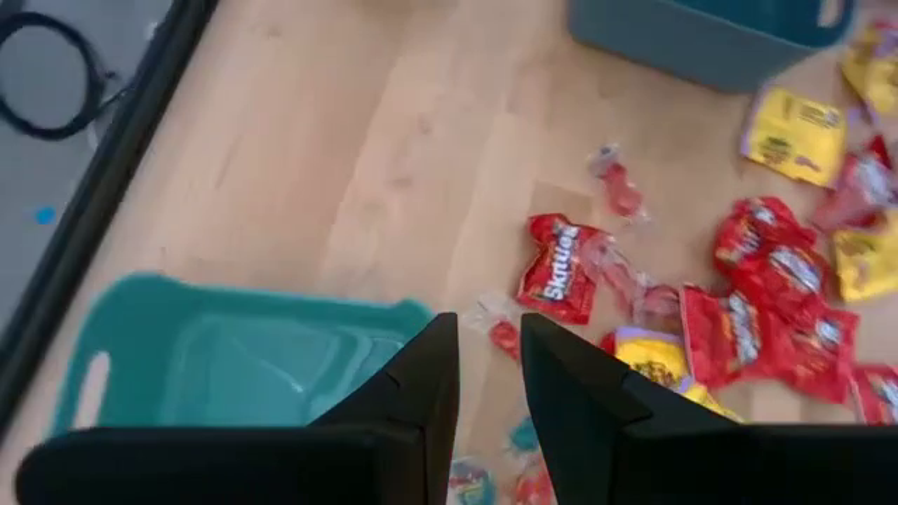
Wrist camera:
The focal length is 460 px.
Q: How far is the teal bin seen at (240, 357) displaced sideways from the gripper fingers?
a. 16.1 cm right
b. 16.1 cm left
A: b
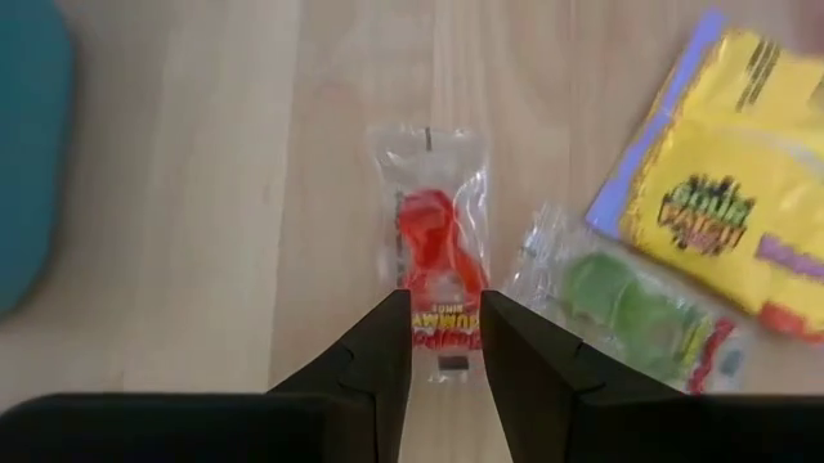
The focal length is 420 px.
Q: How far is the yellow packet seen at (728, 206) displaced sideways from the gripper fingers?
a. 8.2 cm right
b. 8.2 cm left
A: a
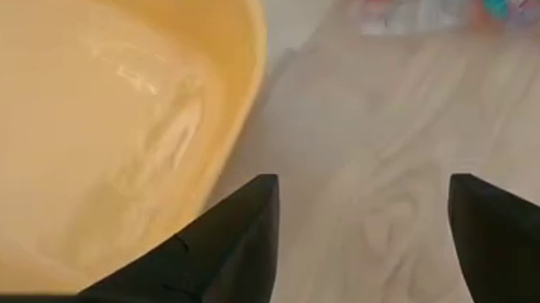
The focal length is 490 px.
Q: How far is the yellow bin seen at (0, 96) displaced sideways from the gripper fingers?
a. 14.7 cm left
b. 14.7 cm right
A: a
